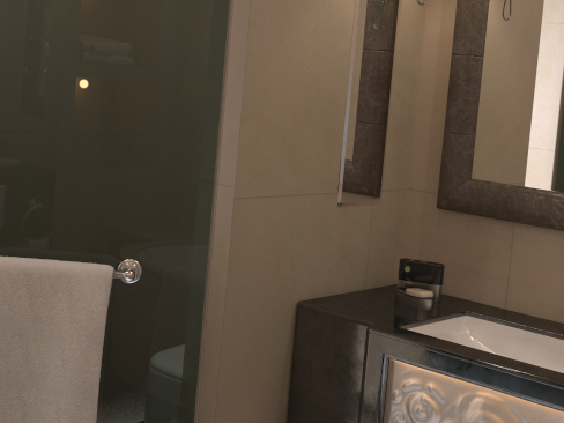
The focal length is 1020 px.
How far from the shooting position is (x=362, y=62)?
110 inches

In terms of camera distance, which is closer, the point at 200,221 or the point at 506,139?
the point at 506,139

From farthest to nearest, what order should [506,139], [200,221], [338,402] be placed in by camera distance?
[200,221] > [506,139] > [338,402]

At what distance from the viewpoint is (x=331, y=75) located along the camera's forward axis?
269 centimetres

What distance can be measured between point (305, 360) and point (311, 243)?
30 centimetres

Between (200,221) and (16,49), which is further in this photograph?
(16,49)

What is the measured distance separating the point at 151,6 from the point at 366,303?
3.44 m

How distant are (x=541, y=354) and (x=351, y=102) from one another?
2.64 ft

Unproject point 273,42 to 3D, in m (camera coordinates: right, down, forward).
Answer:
(-0.02, -0.41, 2.49)

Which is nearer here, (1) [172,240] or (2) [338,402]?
(2) [338,402]

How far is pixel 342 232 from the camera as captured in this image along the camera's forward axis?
9.33 feet

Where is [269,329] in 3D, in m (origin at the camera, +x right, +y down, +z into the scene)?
(-0.03, 0.30, 2.66)

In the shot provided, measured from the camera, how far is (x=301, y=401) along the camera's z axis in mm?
2727

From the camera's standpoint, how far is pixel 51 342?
243cm

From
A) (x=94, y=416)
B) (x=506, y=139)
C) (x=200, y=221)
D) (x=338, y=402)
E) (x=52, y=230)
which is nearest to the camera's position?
(x=94, y=416)

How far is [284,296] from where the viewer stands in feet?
8.82

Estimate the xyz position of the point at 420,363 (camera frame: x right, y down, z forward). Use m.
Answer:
(0.32, 0.35, 2.44)

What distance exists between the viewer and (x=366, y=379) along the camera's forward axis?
8.31 feet

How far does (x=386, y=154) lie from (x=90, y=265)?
0.96 m

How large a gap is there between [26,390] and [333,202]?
0.94 metres

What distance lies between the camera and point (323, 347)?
8.77ft

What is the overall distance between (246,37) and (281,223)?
50 cm

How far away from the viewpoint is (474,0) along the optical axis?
112 inches
